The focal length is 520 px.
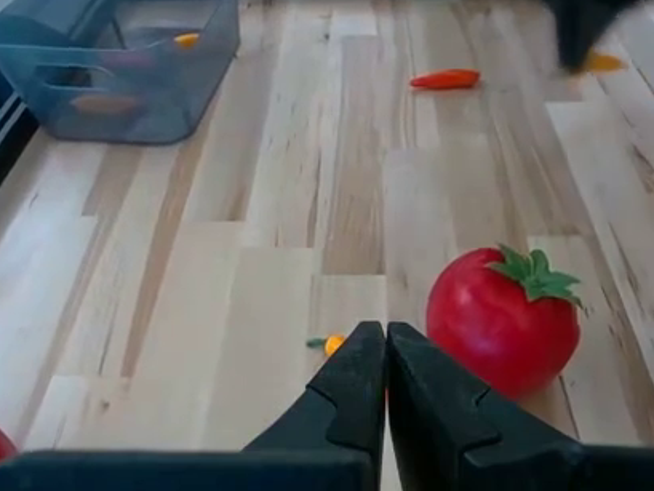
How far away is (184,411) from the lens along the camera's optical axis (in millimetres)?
258

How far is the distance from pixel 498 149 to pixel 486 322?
199 millimetres

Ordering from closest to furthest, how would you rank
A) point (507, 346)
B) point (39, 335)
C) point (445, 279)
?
point (507, 346)
point (445, 279)
point (39, 335)

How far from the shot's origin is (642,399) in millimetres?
246

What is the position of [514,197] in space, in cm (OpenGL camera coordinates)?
(12.5, 3.2, -34.2)

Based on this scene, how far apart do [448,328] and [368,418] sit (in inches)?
6.66

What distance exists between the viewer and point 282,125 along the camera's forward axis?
16.06 inches

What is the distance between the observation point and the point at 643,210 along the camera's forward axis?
328mm

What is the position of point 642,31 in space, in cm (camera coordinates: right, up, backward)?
(29.1, 19.8, -47.1)

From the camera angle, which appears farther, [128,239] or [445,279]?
[128,239]

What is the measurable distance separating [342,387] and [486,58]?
44.7cm

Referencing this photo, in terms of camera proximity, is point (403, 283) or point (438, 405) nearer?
point (438, 405)

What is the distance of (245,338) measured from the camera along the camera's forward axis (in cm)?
28.4

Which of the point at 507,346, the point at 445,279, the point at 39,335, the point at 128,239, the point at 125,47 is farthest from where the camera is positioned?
the point at 125,47

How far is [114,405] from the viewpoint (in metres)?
0.26

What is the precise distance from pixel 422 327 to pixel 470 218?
9.0 cm

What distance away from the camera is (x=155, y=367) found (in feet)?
0.90

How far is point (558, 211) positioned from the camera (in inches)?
13.06

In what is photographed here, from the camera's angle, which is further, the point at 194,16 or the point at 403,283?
the point at 194,16

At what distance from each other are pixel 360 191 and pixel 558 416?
18.6 cm

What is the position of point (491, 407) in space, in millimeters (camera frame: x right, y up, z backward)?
(22, -21, -67)

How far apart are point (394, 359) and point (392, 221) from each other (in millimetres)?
251

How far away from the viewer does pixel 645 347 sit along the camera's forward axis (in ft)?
0.87
